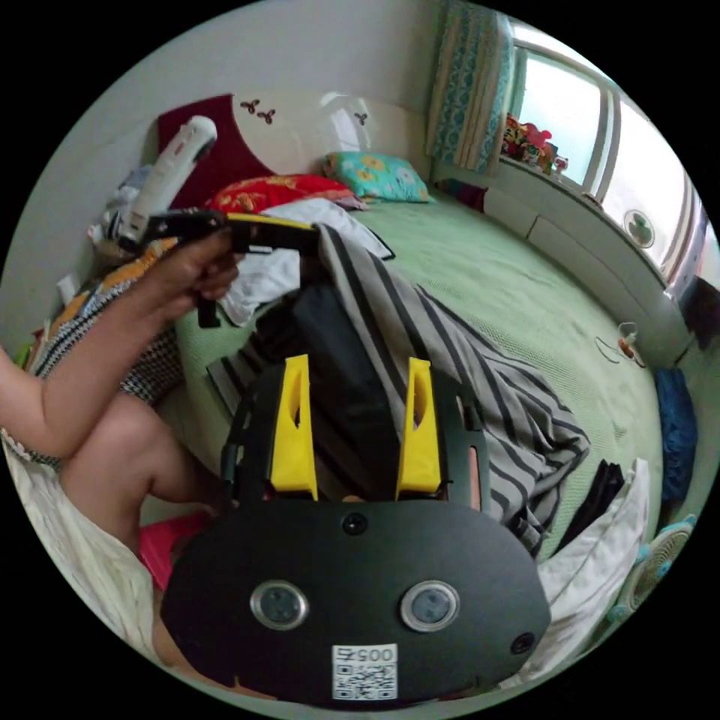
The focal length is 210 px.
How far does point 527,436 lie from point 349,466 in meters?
0.20

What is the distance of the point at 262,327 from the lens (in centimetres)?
26.8

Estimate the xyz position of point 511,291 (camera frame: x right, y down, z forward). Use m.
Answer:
(0.371, -0.181, 0.427)

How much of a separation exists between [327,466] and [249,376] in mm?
151

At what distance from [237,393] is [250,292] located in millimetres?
175

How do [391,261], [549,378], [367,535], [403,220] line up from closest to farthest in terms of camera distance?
[367,535]
[549,378]
[391,261]
[403,220]

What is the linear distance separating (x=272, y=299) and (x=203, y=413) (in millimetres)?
204

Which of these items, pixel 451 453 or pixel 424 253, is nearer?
pixel 451 453

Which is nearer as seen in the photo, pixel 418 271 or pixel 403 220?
pixel 418 271

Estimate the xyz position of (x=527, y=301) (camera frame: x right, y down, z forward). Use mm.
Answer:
(417, -160, 420)

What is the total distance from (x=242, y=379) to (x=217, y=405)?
2.00 inches

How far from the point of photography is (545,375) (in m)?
0.28

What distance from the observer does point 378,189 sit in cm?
66.2

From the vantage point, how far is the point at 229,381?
243 millimetres

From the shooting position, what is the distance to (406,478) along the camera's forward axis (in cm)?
6.1

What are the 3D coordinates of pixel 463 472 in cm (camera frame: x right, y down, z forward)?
(3.4, 3.7, 6.1)

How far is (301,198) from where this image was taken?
51.9 centimetres

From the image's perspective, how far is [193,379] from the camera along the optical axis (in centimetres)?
26.2

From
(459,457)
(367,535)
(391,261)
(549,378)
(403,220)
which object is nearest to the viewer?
(367,535)

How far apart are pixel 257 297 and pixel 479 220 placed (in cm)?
106.9

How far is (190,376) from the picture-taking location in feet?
0.88

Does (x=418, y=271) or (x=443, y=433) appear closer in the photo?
(x=443, y=433)

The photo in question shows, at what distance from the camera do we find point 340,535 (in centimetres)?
4.2
